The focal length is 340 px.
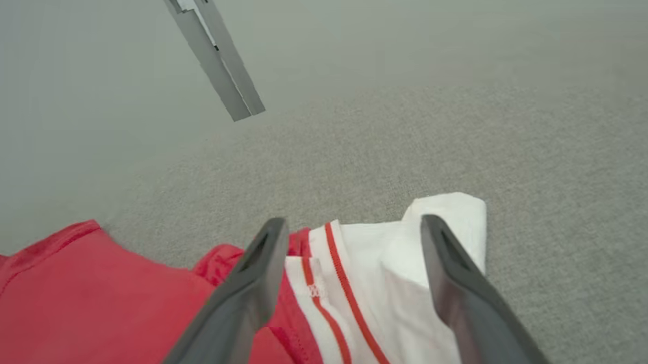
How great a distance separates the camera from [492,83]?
0.894ft

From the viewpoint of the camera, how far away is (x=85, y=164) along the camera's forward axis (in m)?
0.778

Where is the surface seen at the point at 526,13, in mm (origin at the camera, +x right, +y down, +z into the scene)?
(378, -315, 617)

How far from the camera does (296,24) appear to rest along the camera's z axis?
0.622 m

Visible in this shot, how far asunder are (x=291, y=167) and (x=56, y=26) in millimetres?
629

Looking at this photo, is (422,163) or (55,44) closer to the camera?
(422,163)

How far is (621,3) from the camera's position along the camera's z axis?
608 millimetres

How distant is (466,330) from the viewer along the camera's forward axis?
0.224ft

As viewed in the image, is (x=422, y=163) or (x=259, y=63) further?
(x=259, y=63)

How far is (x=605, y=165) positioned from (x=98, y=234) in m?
0.337

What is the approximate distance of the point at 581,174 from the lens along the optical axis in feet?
0.563

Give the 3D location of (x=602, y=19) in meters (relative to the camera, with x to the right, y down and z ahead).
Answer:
(0.270, -0.159, 0.313)

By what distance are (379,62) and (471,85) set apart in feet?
1.346

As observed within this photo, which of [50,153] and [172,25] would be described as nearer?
[172,25]

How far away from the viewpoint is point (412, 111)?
276 mm

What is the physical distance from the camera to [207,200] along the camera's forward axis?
267mm

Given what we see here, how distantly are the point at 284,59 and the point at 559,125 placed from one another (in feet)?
1.773

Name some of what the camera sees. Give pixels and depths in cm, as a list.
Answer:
- grey metal post (204, 30): 63.2 cm
